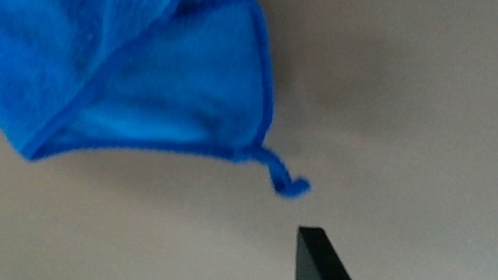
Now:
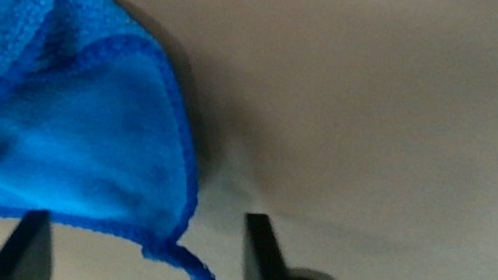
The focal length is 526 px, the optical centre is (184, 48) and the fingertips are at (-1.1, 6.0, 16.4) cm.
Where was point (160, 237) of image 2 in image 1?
[238, 149]
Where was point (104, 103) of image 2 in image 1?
[200, 45]
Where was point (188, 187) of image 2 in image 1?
[264, 108]
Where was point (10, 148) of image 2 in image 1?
[112, 87]
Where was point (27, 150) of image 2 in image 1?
[126, 89]
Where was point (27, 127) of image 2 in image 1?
[129, 70]
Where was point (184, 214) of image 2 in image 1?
[260, 129]
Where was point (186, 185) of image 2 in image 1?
[262, 107]
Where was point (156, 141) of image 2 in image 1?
[240, 74]
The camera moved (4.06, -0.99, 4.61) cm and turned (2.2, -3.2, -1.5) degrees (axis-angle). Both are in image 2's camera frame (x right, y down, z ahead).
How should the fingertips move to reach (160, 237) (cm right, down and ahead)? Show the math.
Match in image 1: (238, 149)
Lens distortion: small
With the camera's turn undone = (238, 149) rotated by (-2.2, 3.2, 1.5) degrees = (265, 173)
Shift in x = 265 - 160 = 105 px
Pixels from centre = 265 - 184 = 81 px
Depth = (focal length · move right - pixels from centre · move ahead) / shift = (526 · 4.06 - 81 · 4.61) / 105 = (2135.56 - 373.41) / 105 = 1762.15 / 105 = 16.8 cm
Right of the camera = (x - centre x) · depth / focal length = (160 - 184) · 16.8 / 526 = -0.8 cm
Down from the camera = (y - centre y) · depth / focal length = (237 - 48) · 16.8 / 526 = 6.0 cm
From the fingertips = (right, down, depth) - fingertips = (-0.8, 6.0, 16.8) - (-1.1, 6.0, 16.4) = (0.3, 0.0, 0.4) cm
Would closing now pinch that exact spot? yes
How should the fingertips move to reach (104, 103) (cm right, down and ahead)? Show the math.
Match in image 1: (200, 45)
Lens distortion: small
With the camera's turn undone = (200, 45) rotated by (-2.2, 3.2, 1.5) degrees = (229, 66)
Shift in x = 229 - 104 = 125 px
Pixels from centre = 229 - 184 = 45 px
Depth = (focal length · move right - pixels from centre · move ahead) / shift = (526 · 4.06 - 45 · 4.61) / 125 = (2135.56 - 207.45) / 125 = 1928.11 / 125 = 15.4 cm
Right of the camera = (x - centre x) · depth / focal length = (104 - 184) · 15.4 / 526 = -2.3 cm
Down from the camera = (y - centre y) · depth / focal length = (103 - 48) · 15.4 / 526 = 1.6 cm
From the fingertips = (right, down, depth) - fingertips = (-2.3, 1.6, 15.4) - (-1.1, 6.0, 16.4) = (-1.2, -4.4, -1.0) cm
Would closing now pinch that exact spot? no
